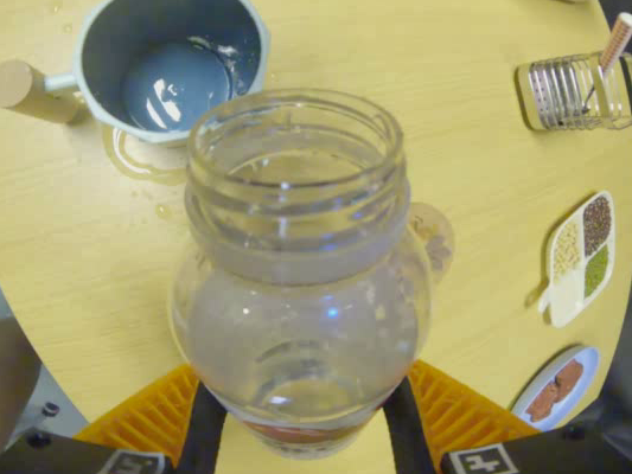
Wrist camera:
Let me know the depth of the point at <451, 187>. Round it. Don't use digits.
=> Thirty-four centimetres
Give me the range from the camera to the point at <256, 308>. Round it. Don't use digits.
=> Eight centimetres
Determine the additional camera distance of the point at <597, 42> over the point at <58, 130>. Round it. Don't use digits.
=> Fourteen centimetres
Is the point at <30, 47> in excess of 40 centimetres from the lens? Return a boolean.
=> False
